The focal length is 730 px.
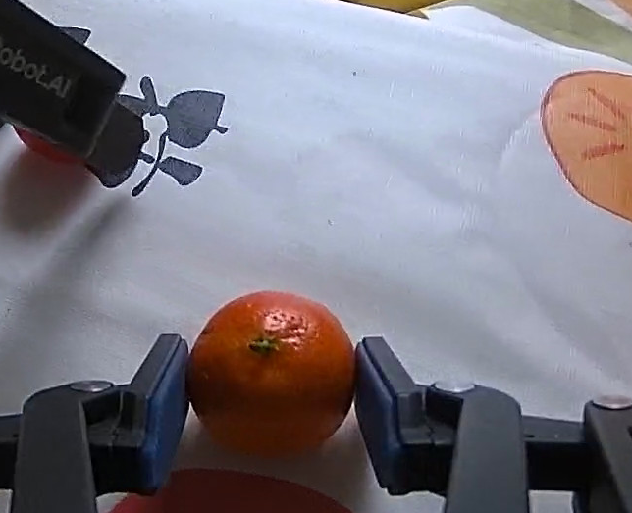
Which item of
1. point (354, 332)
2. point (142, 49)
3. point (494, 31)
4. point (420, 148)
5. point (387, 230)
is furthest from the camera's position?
point (494, 31)

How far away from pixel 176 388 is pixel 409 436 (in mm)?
43

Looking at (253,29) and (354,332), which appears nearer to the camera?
(354,332)

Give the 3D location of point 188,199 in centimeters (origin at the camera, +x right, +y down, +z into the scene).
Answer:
(-3.7, -1.7, 21.2)

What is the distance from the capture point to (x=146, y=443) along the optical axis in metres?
0.100

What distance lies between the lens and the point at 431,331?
0.188 m

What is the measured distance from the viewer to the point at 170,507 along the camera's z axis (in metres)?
0.155

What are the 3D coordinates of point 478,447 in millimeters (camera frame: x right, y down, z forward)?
(20, 23, 85)

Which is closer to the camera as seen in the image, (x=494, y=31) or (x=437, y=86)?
(x=437, y=86)

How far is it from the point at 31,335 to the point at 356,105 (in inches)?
5.06

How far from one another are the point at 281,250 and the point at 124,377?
2.21 inches

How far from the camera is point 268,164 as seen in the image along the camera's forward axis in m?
0.222

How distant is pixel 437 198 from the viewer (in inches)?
8.52

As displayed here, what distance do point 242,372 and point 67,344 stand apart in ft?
0.236

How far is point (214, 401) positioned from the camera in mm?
130

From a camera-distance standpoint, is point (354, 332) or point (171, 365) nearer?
point (171, 365)

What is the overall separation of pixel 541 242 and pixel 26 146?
6.40 inches

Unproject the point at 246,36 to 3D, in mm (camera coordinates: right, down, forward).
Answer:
(-25, -82, 263)

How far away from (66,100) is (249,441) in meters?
0.071

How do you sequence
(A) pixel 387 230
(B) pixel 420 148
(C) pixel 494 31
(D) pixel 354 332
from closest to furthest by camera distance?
(D) pixel 354 332
(A) pixel 387 230
(B) pixel 420 148
(C) pixel 494 31

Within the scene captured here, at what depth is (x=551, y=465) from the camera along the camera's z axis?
0.312 feet

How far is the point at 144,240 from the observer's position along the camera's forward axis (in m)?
0.202

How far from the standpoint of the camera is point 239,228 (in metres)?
0.206
